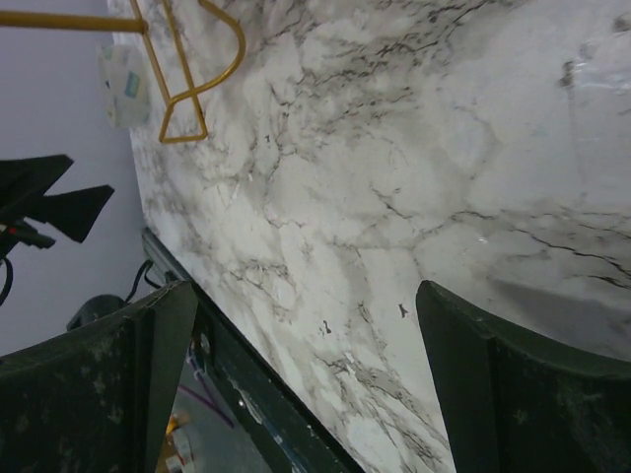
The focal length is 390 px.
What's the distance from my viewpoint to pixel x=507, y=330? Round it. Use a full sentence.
The distance between the lens and pixel x=507, y=330 is 4 inches.
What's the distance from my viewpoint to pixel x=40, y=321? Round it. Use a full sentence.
The distance between the lens and pixel x=40, y=321 is 29 inches.
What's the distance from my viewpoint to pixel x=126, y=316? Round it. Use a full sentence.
The distance between the lens and pixel x=126, y=316 is 4 inches.
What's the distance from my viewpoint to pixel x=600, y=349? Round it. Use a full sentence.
The distance between the lens and pixel x=600, y=349 is 5 inches.
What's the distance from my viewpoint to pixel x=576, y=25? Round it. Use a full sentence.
The distance between the lens and pixel x=576, y=25 is 4 inches.
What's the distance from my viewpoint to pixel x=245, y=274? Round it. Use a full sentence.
The distance between the lens and pixel x=245, y=274 is 14 inches.
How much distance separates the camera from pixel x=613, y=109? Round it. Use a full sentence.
In this image, the depth of pixel x=613, y=109 is roughly 4 inches.
